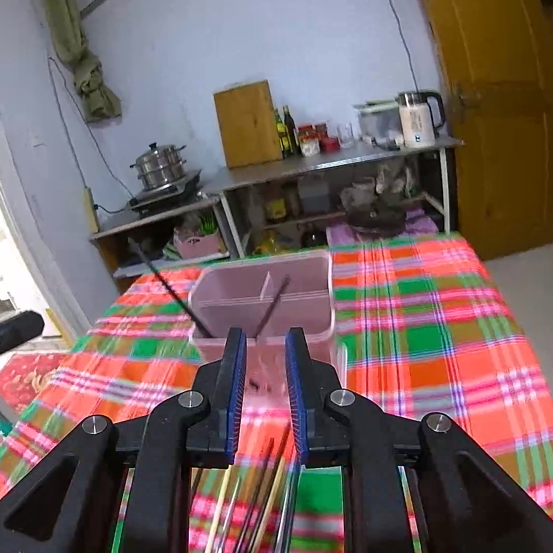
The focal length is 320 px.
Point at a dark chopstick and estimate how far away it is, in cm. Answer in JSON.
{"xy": [178, 300], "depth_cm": 33.1}
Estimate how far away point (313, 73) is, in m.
1.464
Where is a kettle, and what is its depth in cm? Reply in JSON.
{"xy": [419, 129], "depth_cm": 112.9}
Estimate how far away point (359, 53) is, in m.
1.376
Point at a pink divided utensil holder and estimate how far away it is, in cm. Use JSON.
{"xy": [309, 300], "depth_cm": 30.6}
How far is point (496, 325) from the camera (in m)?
0.311
